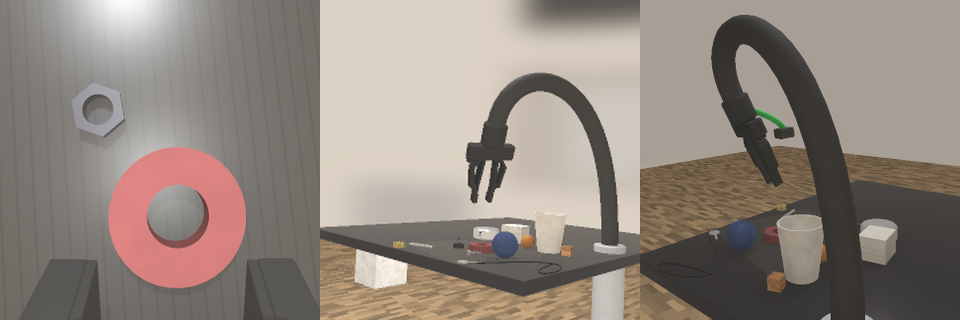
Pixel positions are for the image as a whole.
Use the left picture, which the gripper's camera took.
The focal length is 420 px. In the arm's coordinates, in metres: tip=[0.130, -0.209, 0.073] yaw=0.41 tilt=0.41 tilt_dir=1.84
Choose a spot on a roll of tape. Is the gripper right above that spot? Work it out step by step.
Roll of tape: pixel (192, 251)
Where the gripper would land: (157, 215)
Offset right in the picture ~ 0.017 m
Offset up in the picture ~ -0.015 m
Picture right, in the arm's axes = (cos(yaw), sin(yaw)) = (cos(0.41), sin(0.41)) = (0.917, 0.399)
Picture up, in the arm's axes = (-sin(yaw), cos(yaw)) = (-0.399, 0.917)
Move = offset right * picture right + offset up * picture up = 0.017 * (0.917, 0.399) + (-0.015) * (-0.399, 0.917) = (0.022, -0.007) m
Goal = tip + move = (0.130, -0.209) + (0.022, -0.007) = (0.152, -0.216) m
Length of the move = sqrt(0.022**2 + (-0.007)**2) = 0.023 m
Lined up (within 0.02 m)? 0.023 >= 0.02, so no
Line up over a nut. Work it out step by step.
Nut: pixel (87, 99)
Where the gripper would land: (157, 215)
Offset right in the picture ~ -0.039 m
Offset up in the picture ~ 0.064 m
Picture right, in the arm's axes = (cos(yaw), sin(yaw)) = (cos(0.41), sin(0.41)) = (0.917, 0.399)
Picture up, in the arm's axes = (-sin(yaw), cos(yaw)) = (-0.399, 0.917)
Move = offset right * picture right + offset up * picture up = -0.039 * (0.917, 0.399) + 0.064 * (-0.399, 0.917) = (-0.061, 0.043) m
Goal = tip + move = (0.130, -0.209) + (-0.061, 0.043) = (0.069, -0.166) m
Length of the move = sqrt((-0.061)**2 + 0.043**2) = 0.075 m
Already lined up (within 0.02 m)? 0.075 >= 0.02, so no
